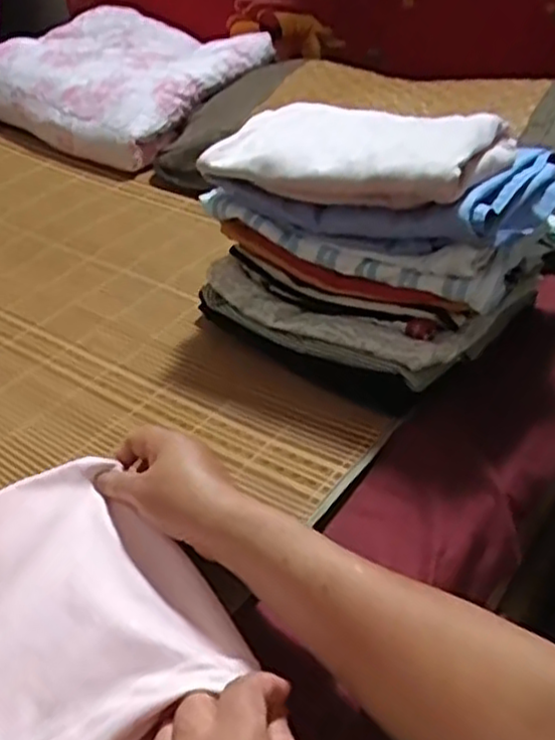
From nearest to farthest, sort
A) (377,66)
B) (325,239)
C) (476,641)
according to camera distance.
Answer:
(476,641), (325,239), (377,66)

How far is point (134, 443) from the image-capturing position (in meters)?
0.553

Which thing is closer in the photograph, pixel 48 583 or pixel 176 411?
pixel 48 583

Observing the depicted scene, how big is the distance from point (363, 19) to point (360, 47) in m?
0.051

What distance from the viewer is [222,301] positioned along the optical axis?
29.41 inches

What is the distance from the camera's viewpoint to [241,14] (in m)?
1.309

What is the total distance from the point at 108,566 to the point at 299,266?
1.091ft

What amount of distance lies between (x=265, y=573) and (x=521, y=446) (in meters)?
0.283

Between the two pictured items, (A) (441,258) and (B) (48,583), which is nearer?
(B) (48,583)

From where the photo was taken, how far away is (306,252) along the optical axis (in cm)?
68.4

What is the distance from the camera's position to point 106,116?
3.671 ft

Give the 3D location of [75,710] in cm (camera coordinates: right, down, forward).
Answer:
(-11.4, 19.2, 42.6)

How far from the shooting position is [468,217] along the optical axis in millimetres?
566

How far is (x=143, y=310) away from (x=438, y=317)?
14.05 inches

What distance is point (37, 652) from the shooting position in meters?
0.449

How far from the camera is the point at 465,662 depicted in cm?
38.3

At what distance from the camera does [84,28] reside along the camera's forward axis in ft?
4.523

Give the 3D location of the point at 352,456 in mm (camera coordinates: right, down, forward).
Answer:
(61, 71, 610)

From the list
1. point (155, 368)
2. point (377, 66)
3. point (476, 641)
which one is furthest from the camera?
point (377, 66)

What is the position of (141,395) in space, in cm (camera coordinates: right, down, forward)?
(-13.2, 2.4, 71.5)

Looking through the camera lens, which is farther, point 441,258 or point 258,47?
point 258,47

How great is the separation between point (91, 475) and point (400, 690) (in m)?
0.275

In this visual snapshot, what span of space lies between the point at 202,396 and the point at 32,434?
0.159m
